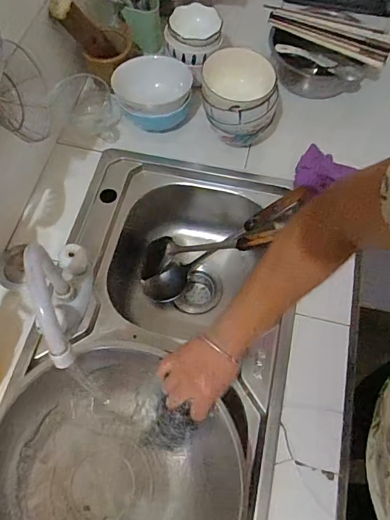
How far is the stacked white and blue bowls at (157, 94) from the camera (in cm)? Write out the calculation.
Endpoints: (110, 85), (192, 85)
Physical span: about 15.5 cm
Span in the image = 192 - 110 = 82 px
Focal length: about 420 px
Distance from the camera = focal length * physical span / span in the image = 420 * 15.5 / 82 = 79.4 cm
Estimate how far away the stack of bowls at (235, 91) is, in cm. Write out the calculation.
Endpoints: (238, 47), (238, 147)
Physical span: about 17.6 cm
Span in the image = 147 - 47 = 100 px
Distance from the camera = focal length * physical span / span in the image = 420 * 17.6 / 100 = 73.9 cm
